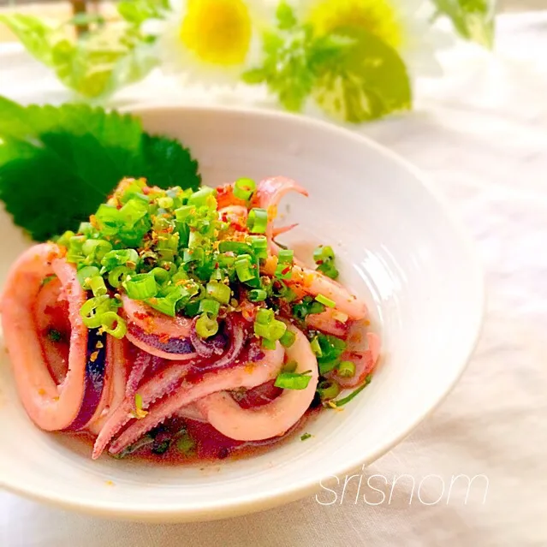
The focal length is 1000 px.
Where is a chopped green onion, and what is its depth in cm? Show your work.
Position in the image: (353, 393)
Endpoints: (336, 406), (371, 377)
Span in pixels = sqrt((371 - 336)**2 + (406 - 377)**2) = 45 px
Real span ~ 1.2 cm
Depth = focal length * real span / span in pixels = 1000 * 1.2 / 45 = 26.7 cm
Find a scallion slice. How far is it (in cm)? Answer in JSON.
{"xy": [292, 381], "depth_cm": 26.5}
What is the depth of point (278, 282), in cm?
28.1
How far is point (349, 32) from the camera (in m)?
0.384
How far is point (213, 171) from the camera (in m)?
0.340
